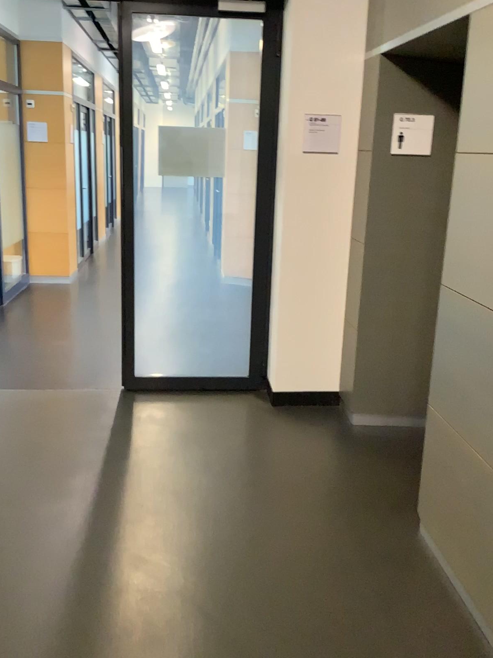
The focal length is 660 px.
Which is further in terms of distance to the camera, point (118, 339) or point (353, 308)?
point (118, 339)

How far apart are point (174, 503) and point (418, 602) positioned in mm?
1131

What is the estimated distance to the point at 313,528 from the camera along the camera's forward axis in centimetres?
287

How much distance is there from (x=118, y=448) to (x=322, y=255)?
5.32ft

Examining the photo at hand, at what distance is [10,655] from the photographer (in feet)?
6.95

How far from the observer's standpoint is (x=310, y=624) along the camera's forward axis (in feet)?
7.57

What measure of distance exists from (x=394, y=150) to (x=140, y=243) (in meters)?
1.68

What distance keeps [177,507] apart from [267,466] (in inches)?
23.5

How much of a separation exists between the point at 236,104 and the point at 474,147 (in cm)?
212

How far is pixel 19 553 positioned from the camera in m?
2.62

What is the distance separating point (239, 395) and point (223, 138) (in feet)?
5.39

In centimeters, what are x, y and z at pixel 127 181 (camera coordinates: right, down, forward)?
(-74, -92, 408)

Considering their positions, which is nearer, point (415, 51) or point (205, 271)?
point (415, 51)

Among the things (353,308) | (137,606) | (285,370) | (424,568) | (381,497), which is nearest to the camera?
(137,606)

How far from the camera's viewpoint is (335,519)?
294 cm

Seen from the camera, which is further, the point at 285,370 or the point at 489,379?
the point at 285,370

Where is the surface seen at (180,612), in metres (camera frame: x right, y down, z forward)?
(-0.23, 0.98, 2.34)

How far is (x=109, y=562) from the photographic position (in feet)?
8.46

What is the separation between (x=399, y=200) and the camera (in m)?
3.60

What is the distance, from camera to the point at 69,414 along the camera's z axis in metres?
3.92

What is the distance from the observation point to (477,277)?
2.26m

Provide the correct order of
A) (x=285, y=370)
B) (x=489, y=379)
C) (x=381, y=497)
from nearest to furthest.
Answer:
1. (x=489, y=379)
2. (x=381, y=497)
3. (x=285, y=370)

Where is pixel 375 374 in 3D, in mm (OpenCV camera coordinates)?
(754, 260, 3876)
